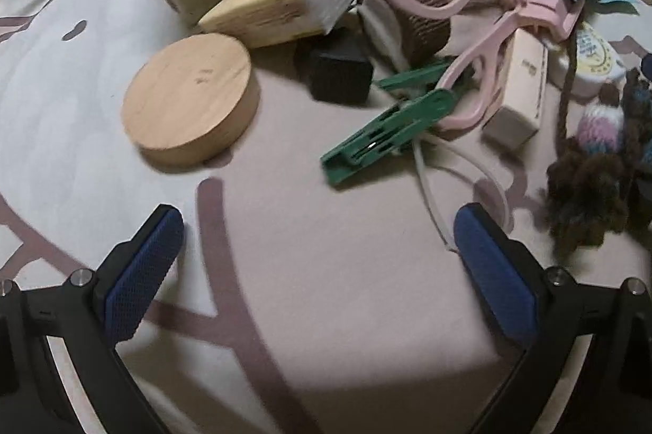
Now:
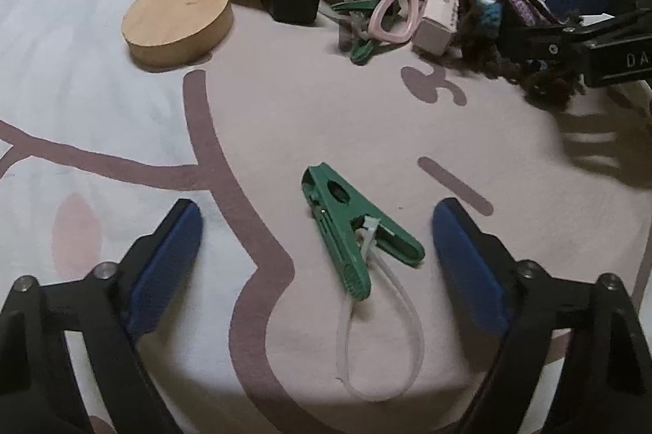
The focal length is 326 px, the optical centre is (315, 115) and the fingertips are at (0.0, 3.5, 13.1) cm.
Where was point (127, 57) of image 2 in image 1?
[133, 148]
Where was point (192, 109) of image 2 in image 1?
[208, 239]
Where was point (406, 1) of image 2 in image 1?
[480, 64]
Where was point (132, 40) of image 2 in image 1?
[132, 135]
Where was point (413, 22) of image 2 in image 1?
[486, 93]
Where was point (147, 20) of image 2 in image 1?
[150, 108]
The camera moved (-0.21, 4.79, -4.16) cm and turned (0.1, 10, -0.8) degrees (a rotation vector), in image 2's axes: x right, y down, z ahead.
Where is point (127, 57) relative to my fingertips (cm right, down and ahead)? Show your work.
Same point in image 1: (133, 148)
Lens distortion: too large to triangulate
Depth ≈ 16.2 cm
Right of the camera ≈ -10.8 cm
Down from the camera ≈ -3.3 cm
Offset = (right, down, depth) − fingertips = (-10.8, -3.3, 16.2) − (0.0, 3.5, 13.1) = (-10.8, -6.8, 3.1) cm
Between the fingers? no
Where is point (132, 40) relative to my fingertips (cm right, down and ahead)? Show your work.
Same point in image 1: (132, 135)
Lens distortion: too large to triangulate
Depth ≈ 15.1 cm
Right of the camera ≈ -9.8 cm
Down from the camera ≈ -4.0 cm
Offset = (right, down, depth) − fingertips = (-9.8, -4.0, 15.1) − (0.0, 3.5, 13.1) = (-9.8, -7.5, 2.0) cm
Between the fingers? no
